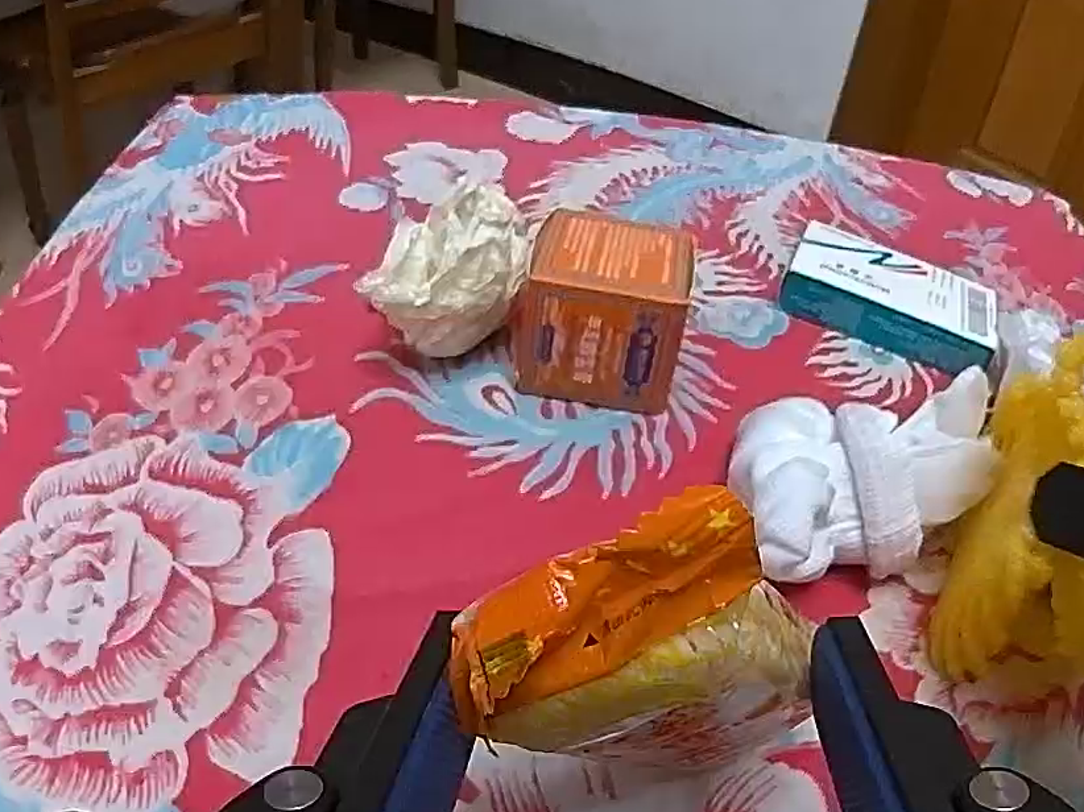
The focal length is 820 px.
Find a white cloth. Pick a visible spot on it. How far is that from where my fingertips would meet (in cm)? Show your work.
Where the fingertips would meet: at (653, 635), depth: about 13.1 cm
White cloth: at (853, 480), depth: about 21.1 cm
Ahead = object depth - fingertip depth = 21.1 - 13.1 = 8.0 cm
Right of the fingertips: about 5.3 cm
Down from the fingertips: about -2.0 cm
Total distance = sqrt(ahead^2 + right^2 + down^2) = sqrt(8.0^2 + 5.3^2 + (-2.0)^2) = 9.8 cm
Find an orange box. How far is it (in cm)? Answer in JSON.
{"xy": [604, 302], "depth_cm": 23.4}
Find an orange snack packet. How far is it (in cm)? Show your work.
Position in the image: (575, 617)
Edges: (451, 682), (752, 529)
Size in the image = sqrt((752 - 451)^2 + (682 - 529)^2) = 338 px
Actual size: about 4.5 cm
Depth = focal length * actual size / size in the image = 820 * 4.5 / 338 = 10.9 cm
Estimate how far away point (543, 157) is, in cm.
38.9
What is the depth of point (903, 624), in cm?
21.7
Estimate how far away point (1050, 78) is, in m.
1.387
